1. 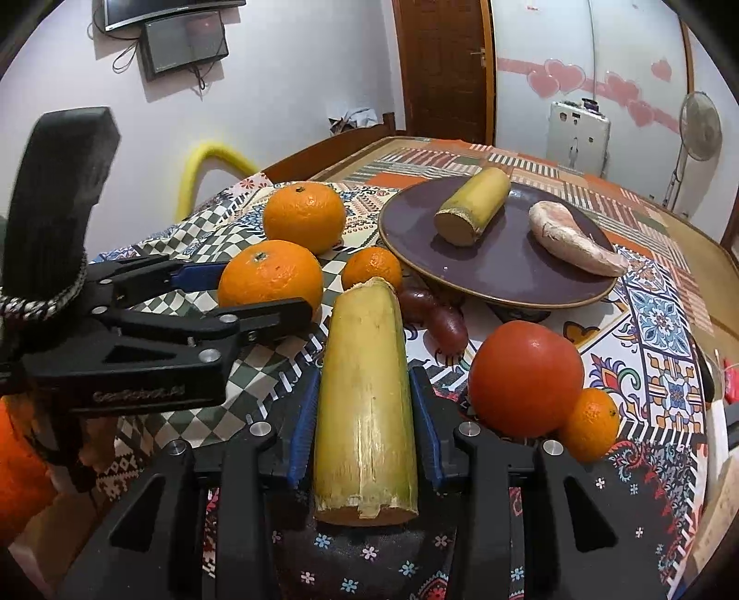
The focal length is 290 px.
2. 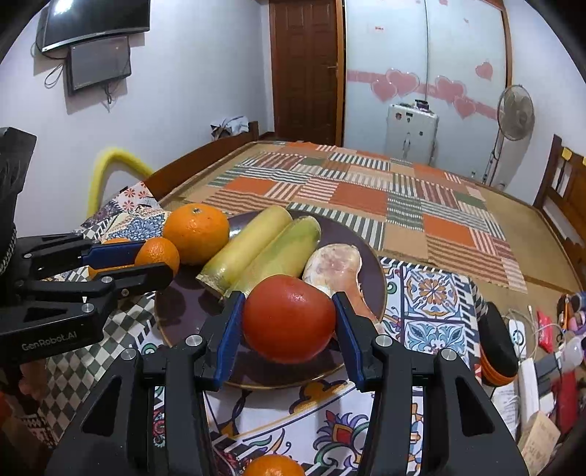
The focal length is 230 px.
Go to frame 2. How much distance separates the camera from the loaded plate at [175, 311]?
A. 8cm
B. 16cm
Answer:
B. 16cm
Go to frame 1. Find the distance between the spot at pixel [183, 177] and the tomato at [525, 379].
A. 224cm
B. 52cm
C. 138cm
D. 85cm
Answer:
C. 138cm
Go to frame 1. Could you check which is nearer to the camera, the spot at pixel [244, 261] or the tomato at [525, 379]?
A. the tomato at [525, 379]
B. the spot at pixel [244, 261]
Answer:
A. the tomato at [525, 379]
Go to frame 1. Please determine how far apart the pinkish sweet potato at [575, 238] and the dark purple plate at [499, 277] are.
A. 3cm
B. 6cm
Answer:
B. 6cm
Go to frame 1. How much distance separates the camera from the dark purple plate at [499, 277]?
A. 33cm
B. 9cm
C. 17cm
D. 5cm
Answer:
C. 17cm
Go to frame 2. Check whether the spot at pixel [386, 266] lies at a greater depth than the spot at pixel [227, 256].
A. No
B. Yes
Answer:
B. Yes
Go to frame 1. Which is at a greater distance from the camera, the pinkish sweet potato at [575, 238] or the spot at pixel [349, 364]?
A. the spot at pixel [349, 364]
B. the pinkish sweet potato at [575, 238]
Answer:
B. the pinkish sweet potato at [575, 238]
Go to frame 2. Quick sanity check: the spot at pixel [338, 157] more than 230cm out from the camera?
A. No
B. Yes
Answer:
A. No
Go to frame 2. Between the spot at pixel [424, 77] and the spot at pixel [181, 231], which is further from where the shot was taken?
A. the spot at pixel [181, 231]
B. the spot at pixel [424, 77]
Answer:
B. the spot at pixel [424, 77]
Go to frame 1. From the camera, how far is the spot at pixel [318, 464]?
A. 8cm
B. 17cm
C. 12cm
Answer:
A. 8cm
